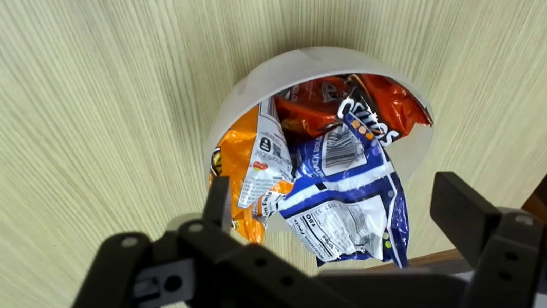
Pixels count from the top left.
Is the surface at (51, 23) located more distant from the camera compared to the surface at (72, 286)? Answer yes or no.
no
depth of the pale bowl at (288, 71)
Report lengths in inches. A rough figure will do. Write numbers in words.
ten inches
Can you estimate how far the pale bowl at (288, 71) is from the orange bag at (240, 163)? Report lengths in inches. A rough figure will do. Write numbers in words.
three inches
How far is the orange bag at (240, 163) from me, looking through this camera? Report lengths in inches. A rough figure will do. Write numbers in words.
eleven inches
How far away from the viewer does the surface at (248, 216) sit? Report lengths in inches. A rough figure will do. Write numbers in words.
eleven inches
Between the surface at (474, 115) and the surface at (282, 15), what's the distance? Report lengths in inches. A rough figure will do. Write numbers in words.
eleven inches
